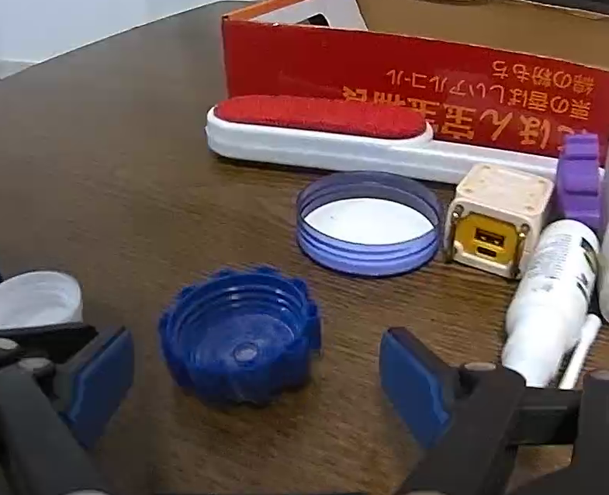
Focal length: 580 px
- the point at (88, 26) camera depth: 1.039 m
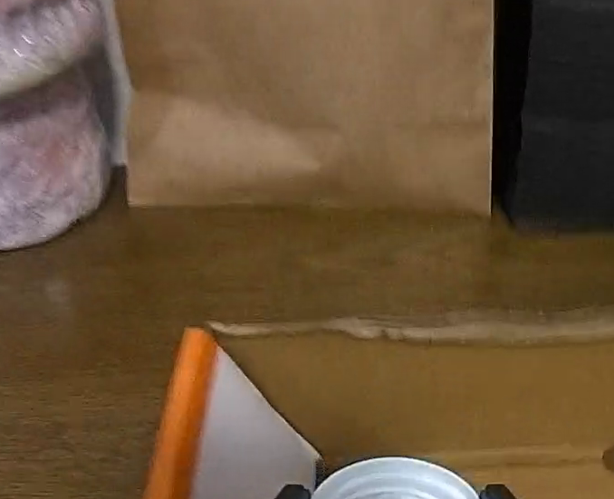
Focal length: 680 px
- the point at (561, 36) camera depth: 0.289 m
